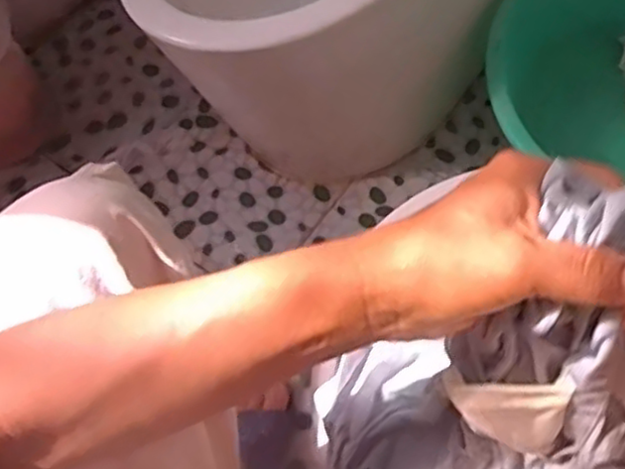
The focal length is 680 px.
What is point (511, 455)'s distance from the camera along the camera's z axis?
0.429 metres

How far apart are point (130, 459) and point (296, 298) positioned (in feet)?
0.640

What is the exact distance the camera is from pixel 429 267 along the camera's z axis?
28.3 cm

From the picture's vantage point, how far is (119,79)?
1.049 meters

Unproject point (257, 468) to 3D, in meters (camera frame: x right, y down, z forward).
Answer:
(-0.053, 0.248, 0.805)

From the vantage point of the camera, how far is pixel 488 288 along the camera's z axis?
0.277 meters

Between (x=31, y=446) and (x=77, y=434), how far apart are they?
1.9 centimetres

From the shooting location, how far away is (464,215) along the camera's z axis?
0.946 ft

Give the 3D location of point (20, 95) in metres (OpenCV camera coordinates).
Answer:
(-0.387, -0.193, 0.969)

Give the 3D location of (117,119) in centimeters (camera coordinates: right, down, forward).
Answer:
(-27.7, -17.3, 102.8)

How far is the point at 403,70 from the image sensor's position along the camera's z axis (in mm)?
847

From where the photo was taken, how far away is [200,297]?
327mm

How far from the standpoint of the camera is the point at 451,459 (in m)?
0.431

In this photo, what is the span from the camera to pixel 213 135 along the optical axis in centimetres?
100.0
